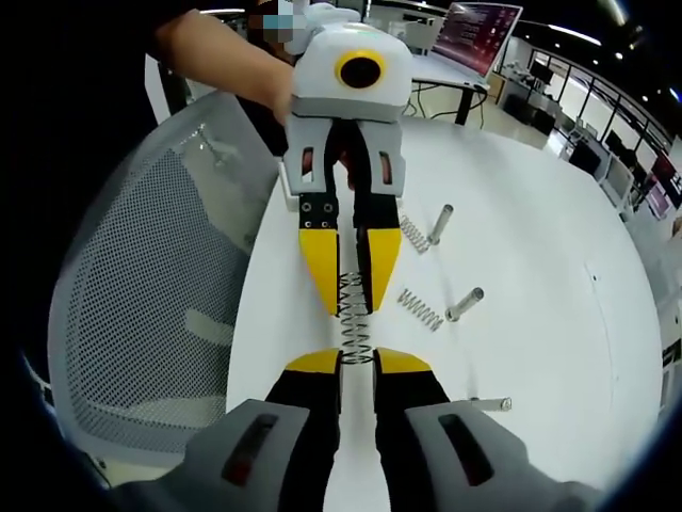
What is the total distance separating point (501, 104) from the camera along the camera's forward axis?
10.303 ft

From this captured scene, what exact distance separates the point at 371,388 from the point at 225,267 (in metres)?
0.210

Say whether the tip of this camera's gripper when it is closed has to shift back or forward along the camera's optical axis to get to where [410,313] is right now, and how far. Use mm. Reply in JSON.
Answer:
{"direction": "forward", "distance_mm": 90}

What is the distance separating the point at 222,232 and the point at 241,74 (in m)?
0.187

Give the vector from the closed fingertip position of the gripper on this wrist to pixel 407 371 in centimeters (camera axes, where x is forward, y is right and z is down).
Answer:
(-4.4, 1.9, -1.3)

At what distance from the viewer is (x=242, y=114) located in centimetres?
26.9

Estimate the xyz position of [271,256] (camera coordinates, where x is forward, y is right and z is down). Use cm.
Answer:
(25.1, -9.2, 0.6)

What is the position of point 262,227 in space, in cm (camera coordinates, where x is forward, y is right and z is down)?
(27.5, -11.3, -3.1)

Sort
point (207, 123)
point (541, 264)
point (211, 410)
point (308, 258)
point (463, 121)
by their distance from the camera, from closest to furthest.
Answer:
point (308, 258) → point (211, 410) → point (207, 123) → point (541, 264) → point (463, 121)

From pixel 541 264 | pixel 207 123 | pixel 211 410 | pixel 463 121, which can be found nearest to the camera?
pixel 211 410

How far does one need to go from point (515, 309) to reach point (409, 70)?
0.266m

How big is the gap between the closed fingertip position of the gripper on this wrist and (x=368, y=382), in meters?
0.076

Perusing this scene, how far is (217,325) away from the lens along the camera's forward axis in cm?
21.6

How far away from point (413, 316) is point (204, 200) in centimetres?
26.8

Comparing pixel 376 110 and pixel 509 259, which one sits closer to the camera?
pixel 376 110

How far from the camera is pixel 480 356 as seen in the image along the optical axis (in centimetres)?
18.6

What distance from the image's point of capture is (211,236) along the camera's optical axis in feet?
0.755

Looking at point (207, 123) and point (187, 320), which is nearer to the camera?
point (187, 320)

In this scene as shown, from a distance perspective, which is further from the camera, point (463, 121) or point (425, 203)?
point (463, 121)

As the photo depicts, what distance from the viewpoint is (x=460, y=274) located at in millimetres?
242

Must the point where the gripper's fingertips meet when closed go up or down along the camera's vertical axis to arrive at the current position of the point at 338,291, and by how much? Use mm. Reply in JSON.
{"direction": "up", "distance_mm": 39}

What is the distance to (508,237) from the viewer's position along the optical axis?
0.279m

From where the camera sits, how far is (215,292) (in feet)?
0.733

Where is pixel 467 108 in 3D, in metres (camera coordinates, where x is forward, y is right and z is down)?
(0.534, 0.364, -0.448)

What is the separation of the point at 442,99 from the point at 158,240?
4022 millimetres

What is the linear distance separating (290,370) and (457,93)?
498.2 centimetres

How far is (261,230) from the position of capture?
0.271 metres
